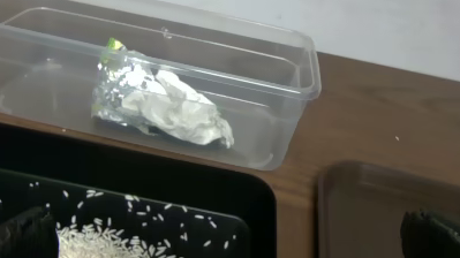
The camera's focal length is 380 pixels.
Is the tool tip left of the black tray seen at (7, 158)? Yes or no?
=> no
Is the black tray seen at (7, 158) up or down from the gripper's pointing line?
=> Move the gripper down.
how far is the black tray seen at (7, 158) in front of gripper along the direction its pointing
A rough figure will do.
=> Roughly 0.17m ahead of the tips.
